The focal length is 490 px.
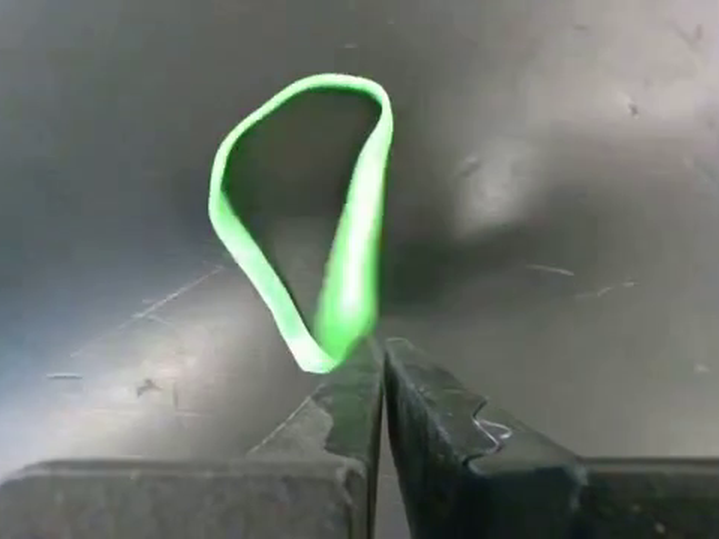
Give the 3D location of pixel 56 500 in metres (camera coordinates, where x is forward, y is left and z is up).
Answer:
(0.034, 0.022, -0.017)

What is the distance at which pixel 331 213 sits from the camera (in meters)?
0.109

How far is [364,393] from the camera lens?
0.251 ft

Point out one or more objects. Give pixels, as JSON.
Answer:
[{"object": "green rubber band", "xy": [303, 210]}]

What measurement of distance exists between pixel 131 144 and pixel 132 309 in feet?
0.134

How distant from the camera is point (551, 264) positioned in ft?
0.368

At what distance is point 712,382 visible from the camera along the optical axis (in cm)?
12.1

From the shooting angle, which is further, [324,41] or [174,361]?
[174,361]

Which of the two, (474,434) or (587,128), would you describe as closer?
(474,434)

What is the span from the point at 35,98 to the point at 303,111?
59mm

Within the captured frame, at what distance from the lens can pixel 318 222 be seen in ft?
0.362

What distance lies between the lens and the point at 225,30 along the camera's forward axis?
0.097 m

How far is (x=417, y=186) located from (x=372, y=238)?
0.015m

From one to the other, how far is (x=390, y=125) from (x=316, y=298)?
4.3 centimetres

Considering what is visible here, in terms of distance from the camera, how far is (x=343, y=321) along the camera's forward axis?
114mm

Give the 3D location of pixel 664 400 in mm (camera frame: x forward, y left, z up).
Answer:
(123, -76, -33)

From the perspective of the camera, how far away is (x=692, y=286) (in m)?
0.113
